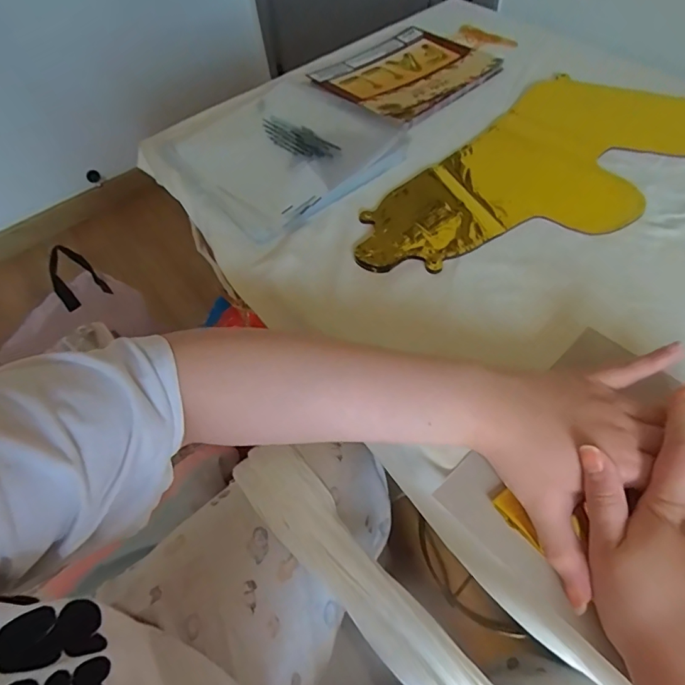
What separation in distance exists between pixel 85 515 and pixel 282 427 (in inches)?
5.06

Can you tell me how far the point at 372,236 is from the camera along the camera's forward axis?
1.494 ft

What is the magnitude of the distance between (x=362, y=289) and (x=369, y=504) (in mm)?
275

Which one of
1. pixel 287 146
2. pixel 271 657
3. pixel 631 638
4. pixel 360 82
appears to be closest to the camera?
pixel 631 638

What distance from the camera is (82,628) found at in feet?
0.855

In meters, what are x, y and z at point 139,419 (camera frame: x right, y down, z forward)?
(-0.127, 0.048, 0.292)

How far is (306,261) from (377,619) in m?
0.358

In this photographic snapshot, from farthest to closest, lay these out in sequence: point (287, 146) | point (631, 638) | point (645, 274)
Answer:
point (287, 146), point (645, 274), point (631, 638)

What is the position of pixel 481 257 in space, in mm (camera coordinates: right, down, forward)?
(129, -79, 434)

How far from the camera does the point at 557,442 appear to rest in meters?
0.289

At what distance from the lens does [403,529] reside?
1040 millimetres

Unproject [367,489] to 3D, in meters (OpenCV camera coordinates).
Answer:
(0.029, 0.174, 0.553)

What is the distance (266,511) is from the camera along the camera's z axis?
0.503 metres

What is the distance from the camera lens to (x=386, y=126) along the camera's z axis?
54.6cm

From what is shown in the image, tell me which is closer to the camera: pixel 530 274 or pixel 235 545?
pixel 530 274

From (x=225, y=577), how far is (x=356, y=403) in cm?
28.4

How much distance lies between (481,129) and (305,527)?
49.4 centimetres

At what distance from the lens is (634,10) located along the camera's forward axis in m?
0.973

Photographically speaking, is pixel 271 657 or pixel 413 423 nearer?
pixel 413 423

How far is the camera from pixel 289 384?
0.310m

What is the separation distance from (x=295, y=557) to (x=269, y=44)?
1.877 m

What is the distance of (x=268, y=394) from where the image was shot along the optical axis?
311 millimetres
